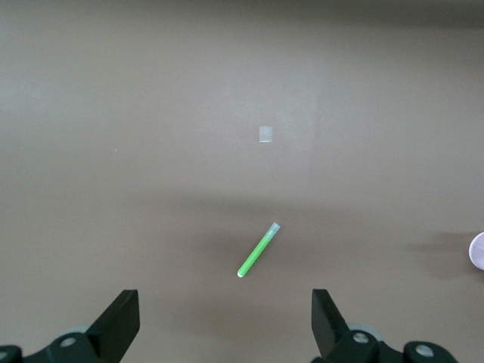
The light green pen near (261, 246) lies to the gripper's right.
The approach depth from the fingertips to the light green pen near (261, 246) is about 413 millimetres.
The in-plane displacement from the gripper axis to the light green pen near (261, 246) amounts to 43 millimetres to the right and 96 millimetres down.
